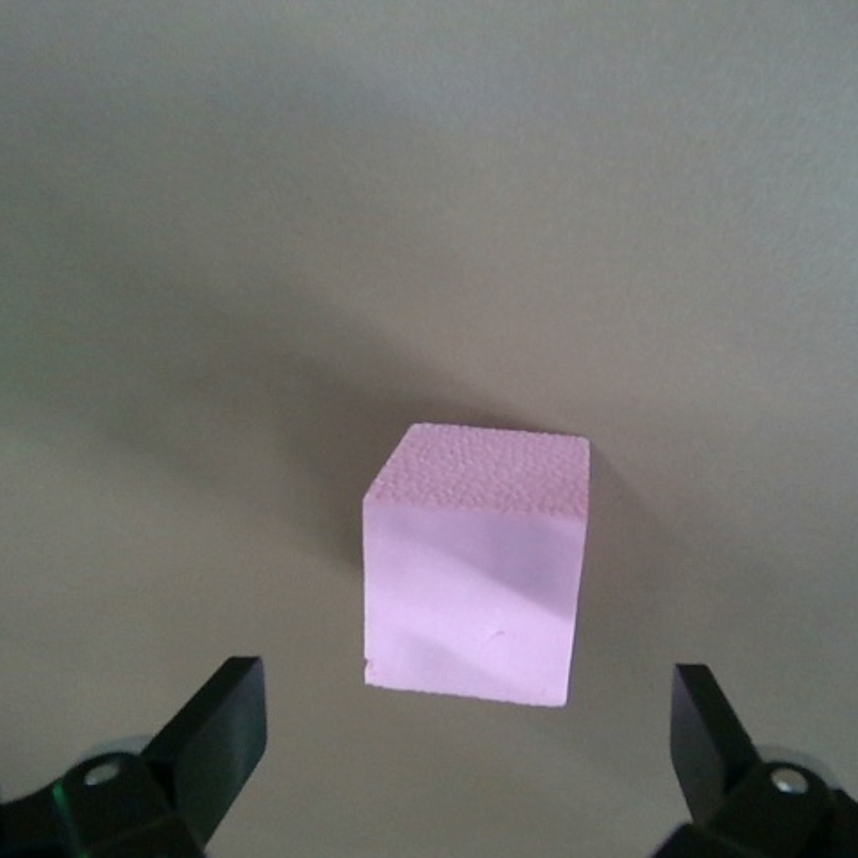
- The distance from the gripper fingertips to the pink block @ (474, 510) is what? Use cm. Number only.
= 4.5
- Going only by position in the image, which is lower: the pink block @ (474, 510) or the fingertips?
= the fingertips
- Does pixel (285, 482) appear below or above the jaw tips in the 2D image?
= above
